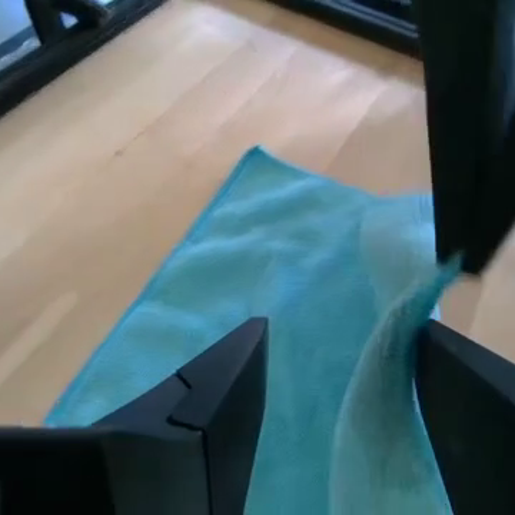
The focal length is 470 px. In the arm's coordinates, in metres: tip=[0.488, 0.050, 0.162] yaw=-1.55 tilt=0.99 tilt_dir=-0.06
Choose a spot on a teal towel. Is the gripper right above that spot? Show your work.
Teal towel: at (305, 252)
Spot straight below the gripper: (286, 481)
Offset right in the image: about 0.009 m
Offset up in the image: about 0.143 m
Image right, in the arm's axes = (cos(yaw), sin(yaw)) = (cos(-1.55), sin(-1.55)) = (0.021, -1.000)
Image up, in the arm's axes = (-sin(yaw), cos(yaw)) = (1.000, 0.021)
Move = offset right * image right + offset up * image up = 0.009 * (0.021, -1.000) + 0.143 * (1.000, 0.021) = (0.143, -0.006) m
New position = tip + move = (0.488, 0.050) + (0.143, -0.006) = (0.631, 0.044) m
Distance to move = sqrt(0.143^2 + (-0.006)^2) = 0.143 m
Lined up (within 0.02 m)? 0.143 >= 0.02, so no
